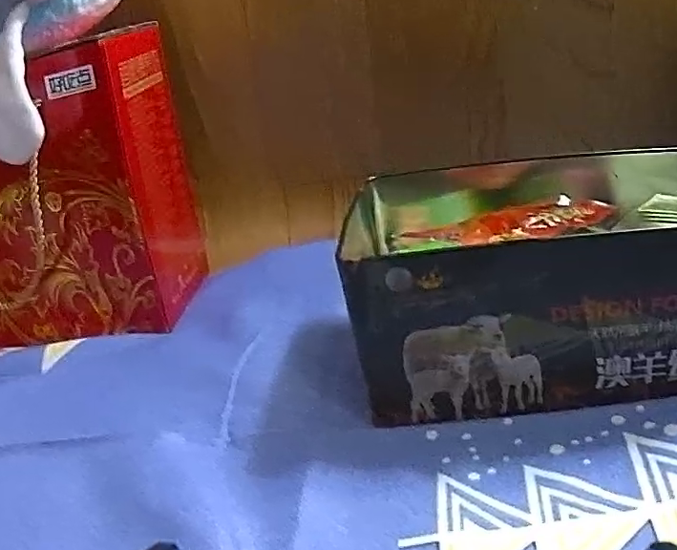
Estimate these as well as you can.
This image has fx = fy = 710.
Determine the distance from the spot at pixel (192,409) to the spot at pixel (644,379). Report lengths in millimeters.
222 mm
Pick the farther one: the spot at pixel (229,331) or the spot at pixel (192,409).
the spot at pixel (229,331)
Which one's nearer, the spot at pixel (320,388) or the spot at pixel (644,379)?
the spot at pixel (644,379)
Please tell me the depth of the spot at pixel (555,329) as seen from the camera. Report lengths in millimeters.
289 mm
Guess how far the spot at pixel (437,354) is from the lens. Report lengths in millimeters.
301 mm
